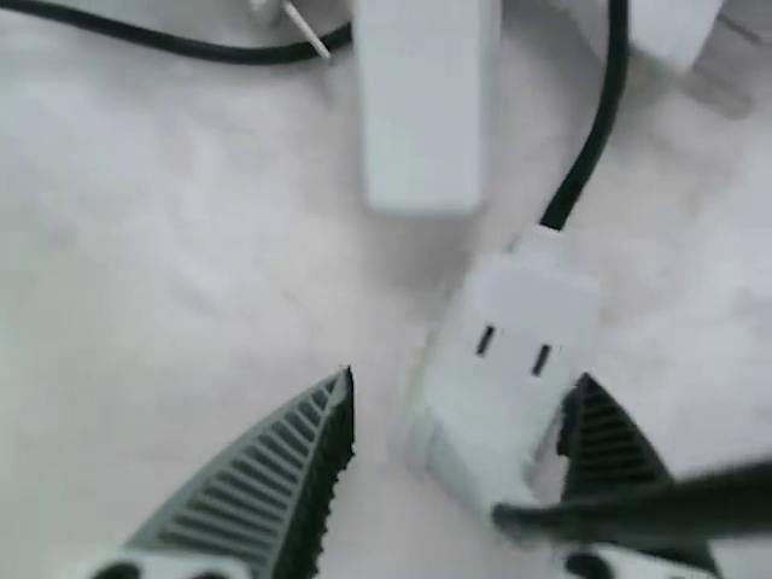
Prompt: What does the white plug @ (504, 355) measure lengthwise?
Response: Around 59 mm

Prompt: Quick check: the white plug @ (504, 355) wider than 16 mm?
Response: Yes

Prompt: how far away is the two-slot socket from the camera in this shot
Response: Around 111 mm

